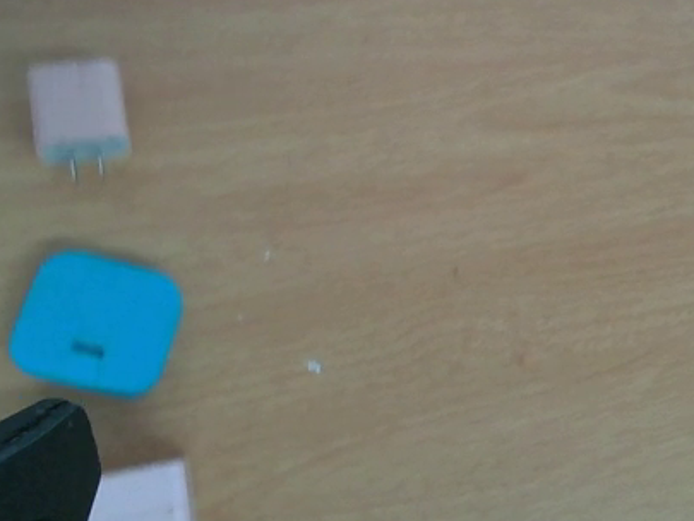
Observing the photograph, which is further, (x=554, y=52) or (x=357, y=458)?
(x=554, y=52)

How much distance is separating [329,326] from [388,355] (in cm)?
3.3

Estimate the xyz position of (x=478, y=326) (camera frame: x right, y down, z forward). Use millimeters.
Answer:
(71, 35, 358)

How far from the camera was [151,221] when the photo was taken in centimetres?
34.4

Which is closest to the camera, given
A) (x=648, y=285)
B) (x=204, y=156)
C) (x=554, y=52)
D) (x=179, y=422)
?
(x=179, y=422)

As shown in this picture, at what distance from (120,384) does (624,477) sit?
10.06 inches

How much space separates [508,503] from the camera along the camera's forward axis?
33.8cm

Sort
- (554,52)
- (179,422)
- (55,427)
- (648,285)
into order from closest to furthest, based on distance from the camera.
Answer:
1. (55,427)
2. (179,422)
3. (648,285)
4. (554,52)

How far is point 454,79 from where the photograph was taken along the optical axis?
1.294ft

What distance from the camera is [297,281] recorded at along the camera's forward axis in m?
0.348

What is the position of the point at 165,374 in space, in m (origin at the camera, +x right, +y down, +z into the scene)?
(-0.084, 0.053, 0.327)

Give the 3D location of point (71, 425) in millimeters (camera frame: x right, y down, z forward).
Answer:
(-36, 22, 94)

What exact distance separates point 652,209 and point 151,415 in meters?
0.302

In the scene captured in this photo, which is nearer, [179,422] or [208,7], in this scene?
[179,422]

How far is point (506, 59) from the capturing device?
1.326ft

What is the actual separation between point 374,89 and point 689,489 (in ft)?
0.917

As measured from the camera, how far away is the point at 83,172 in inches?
13.56

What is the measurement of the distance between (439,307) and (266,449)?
4.39 inches

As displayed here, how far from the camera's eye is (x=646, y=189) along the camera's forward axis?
39.8 centimetres

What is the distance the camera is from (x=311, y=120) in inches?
14.63

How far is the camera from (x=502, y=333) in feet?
1.180

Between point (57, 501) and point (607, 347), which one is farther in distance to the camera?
point (607, 347)

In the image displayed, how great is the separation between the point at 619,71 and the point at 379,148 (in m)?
0.175
